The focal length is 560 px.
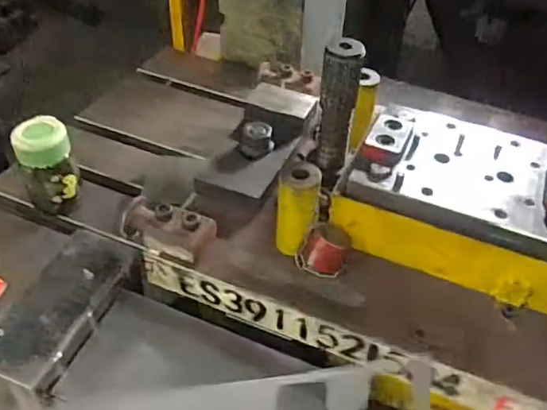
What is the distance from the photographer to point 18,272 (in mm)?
743

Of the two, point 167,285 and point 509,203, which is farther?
point 167,285

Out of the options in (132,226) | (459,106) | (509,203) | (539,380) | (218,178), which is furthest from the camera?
(459,106)

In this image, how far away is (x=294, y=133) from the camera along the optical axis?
27.56 inches

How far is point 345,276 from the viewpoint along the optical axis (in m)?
0.564

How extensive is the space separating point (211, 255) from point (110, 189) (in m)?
0.342

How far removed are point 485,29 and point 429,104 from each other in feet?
2.706

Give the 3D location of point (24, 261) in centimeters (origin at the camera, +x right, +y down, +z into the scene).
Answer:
(-32.6, 7.4, 74.3)

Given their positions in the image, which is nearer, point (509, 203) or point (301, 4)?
point (509, 203)

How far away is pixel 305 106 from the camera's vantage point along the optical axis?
692 millimetres

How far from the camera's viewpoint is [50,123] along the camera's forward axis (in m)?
0.731

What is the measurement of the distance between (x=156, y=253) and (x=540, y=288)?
1.234 ft

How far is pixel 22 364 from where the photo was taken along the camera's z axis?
1.607 ft

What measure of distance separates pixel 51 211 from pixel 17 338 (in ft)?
0.995

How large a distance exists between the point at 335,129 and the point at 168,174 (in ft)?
0.996

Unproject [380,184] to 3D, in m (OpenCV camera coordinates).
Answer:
(0.103, -0.020, 0.533)

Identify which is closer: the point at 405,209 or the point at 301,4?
the point at 405,209

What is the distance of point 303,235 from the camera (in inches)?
21.72

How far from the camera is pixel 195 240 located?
1.802ft

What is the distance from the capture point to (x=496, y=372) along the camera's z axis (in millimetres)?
481

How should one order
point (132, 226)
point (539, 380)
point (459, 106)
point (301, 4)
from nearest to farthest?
point (539, 380), point (132, 226), point (301, 4), point (459, 106)

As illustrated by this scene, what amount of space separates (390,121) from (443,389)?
0.276 meters

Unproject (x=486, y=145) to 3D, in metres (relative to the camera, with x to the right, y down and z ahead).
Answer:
(0.229, -0.064, 0.588)
